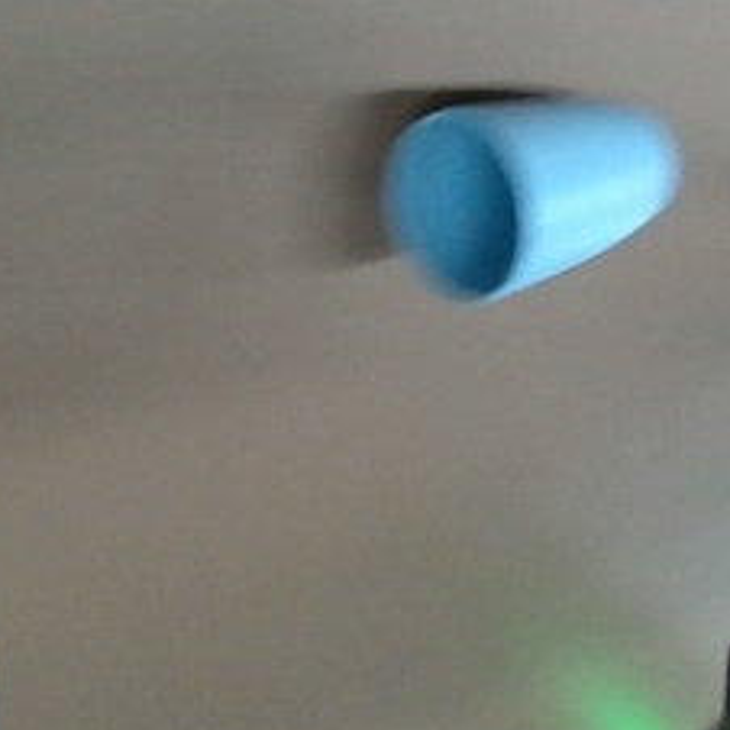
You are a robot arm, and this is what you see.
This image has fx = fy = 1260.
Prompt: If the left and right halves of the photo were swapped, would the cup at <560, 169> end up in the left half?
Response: yes

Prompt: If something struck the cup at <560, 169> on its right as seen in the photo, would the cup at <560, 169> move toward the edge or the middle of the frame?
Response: the middle

